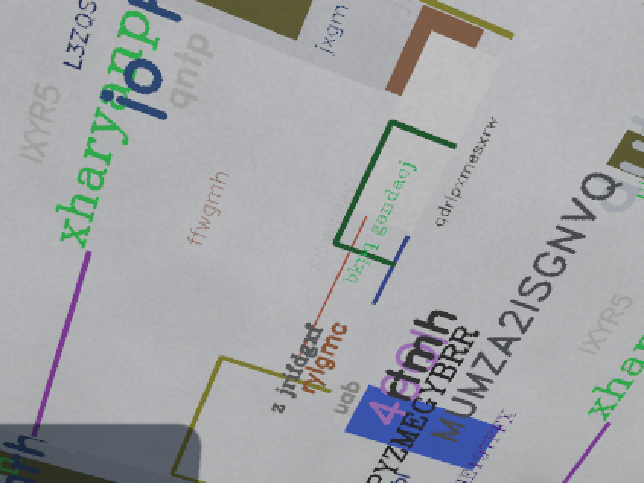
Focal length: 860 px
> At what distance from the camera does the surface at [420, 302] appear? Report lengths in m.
That's 0.147 meters.
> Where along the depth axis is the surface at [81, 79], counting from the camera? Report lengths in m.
Roughly 0.128 meters.
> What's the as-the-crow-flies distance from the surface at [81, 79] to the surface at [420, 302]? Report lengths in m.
0.066 meters
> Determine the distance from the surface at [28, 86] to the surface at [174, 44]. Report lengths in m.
Close to 0.023 meters.
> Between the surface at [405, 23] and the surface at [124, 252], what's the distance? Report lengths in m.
It's about 0.058 meters.
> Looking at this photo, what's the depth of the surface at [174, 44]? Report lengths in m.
I'd estimate 0.126 meters.
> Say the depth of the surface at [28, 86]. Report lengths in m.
Approximately 0.128 meters.
